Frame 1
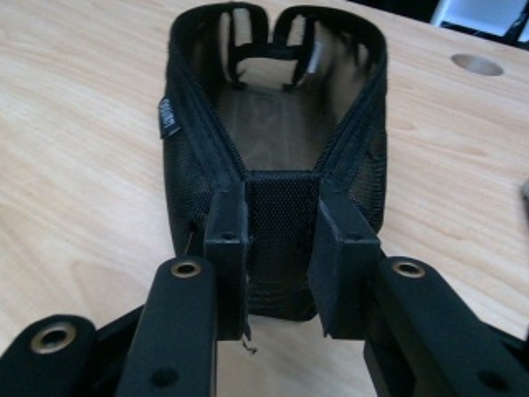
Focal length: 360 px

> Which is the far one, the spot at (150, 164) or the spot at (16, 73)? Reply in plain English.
The spot at (16, 73), it's more distant.
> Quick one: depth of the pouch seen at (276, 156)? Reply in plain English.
I'd say 222 mm.
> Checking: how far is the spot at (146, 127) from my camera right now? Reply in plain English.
It's roughly 232 mm from the lens.
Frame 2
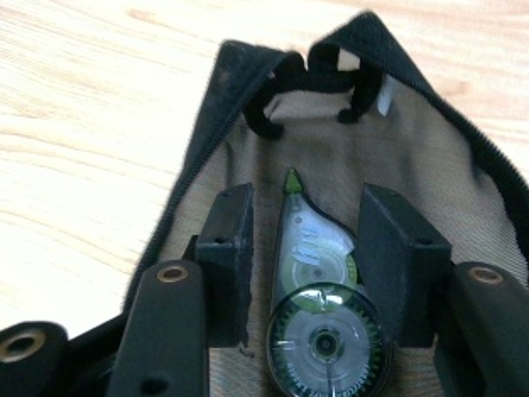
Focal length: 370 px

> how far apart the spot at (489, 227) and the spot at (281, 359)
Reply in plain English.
roughly 108 mm
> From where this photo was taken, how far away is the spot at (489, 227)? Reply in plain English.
159 mm.
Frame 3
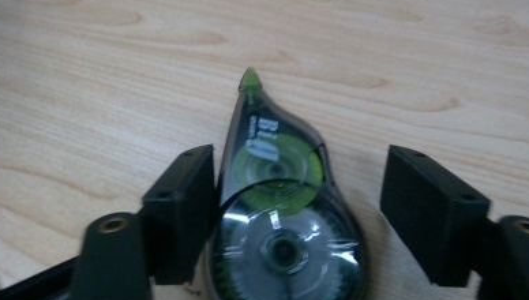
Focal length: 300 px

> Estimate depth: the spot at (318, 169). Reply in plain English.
Looks like 101 mm.
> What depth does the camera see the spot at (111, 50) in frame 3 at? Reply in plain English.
Around 150 mm.
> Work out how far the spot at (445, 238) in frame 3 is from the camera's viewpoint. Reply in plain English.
Looks like 65 mm.
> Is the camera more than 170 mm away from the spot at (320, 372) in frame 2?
no
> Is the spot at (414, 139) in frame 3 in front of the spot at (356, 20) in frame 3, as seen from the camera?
yes
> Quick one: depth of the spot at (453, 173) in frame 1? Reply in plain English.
241 mm from the camera.
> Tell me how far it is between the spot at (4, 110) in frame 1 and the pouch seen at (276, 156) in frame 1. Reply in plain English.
Around 183 mm, point to point.
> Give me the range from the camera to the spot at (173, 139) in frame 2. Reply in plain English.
Its depth is about 203 mm.
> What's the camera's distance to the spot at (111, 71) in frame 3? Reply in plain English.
It's 142 mm away.
